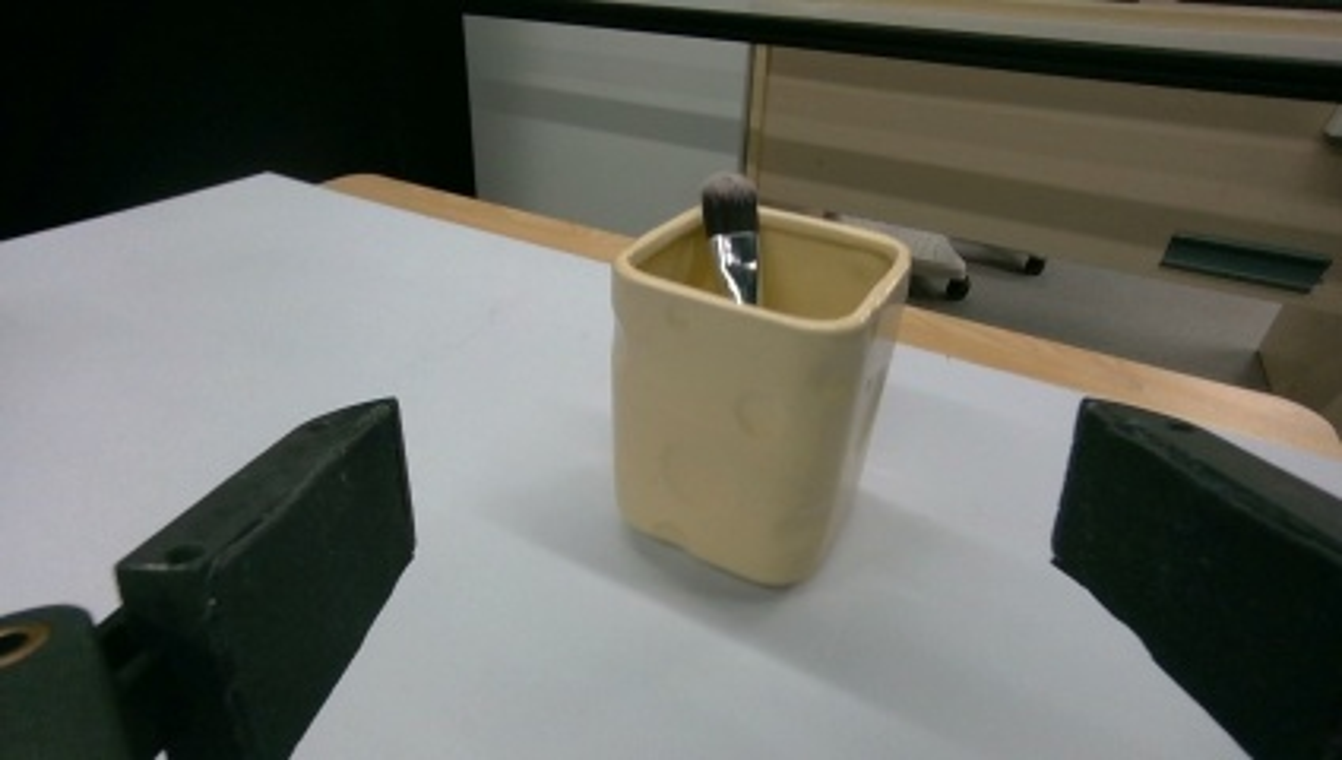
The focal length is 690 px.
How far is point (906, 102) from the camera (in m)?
1.27
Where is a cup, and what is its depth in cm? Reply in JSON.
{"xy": [751, 400], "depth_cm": 19.7}
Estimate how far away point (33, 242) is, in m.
0.48
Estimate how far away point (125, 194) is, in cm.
116.3
